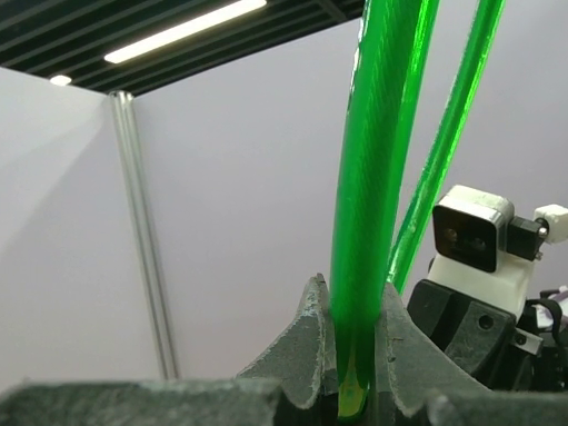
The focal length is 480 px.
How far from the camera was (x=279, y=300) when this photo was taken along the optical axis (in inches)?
37.35

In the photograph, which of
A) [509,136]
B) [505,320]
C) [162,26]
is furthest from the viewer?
[162,26]

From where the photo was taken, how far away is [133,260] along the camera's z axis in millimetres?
1060

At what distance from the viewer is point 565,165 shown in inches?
27.67

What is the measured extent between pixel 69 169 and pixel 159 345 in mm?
394

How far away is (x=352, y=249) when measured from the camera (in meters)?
0.097

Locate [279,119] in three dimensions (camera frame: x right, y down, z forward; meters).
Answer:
(-0.005, -0.178, 0.943)

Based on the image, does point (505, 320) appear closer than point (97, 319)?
Yes

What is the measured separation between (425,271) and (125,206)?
638 mm

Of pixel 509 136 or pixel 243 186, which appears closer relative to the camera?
pixel 509 136

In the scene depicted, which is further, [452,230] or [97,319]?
[97,319]

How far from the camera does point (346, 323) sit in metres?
0.104

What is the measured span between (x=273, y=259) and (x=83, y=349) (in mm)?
371

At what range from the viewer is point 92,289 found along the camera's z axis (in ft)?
3.133

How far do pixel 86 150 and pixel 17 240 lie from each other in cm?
23.4

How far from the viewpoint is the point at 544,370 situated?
1.074 feet

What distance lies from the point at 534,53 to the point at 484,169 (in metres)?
0.199

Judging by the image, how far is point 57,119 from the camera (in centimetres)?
97.0

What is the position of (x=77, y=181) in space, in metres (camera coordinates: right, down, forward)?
(-0.382, -0.057, 0.979)

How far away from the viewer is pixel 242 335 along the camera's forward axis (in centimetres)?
98.8

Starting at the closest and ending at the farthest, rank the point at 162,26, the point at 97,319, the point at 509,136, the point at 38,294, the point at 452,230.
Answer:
the point at 452,230 < the point at 509,136 < the point at 38,294 < the point at 97,319 < the point at 162,26

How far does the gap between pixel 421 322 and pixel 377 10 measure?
0.678 ft

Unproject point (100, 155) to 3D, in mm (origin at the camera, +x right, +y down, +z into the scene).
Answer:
(-362, -115, 1043)
